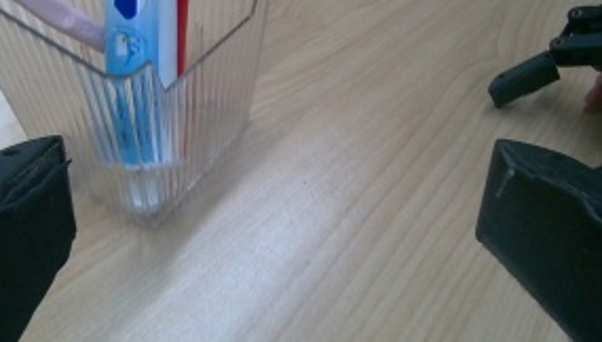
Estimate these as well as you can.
Now find how far pixel <419, 281> is from pixel <425, 91>.
A: 145 mm
B: 641 mm
C: 305 mm
A: 145 mm
How far back from the lens is pixel <419, 281>?
A: 140 mm
B: 235 mm
C: 397 mm
D: 669 mm
B: 235 mm
How far from the camera would you say pixel <360, 45> is?
A: 348 mm
B: 226 mm
A: 348 mm
Is pixel <412, 131> less than 560 mm out from the lens?
A: Yes
B: No
A: Yes
